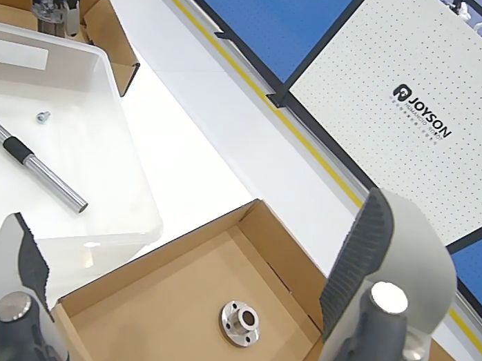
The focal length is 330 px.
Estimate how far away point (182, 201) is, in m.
0.47
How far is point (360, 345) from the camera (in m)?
0.07
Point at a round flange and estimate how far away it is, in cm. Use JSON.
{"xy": [240, 322], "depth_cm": 37.3}
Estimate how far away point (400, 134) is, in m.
1.24
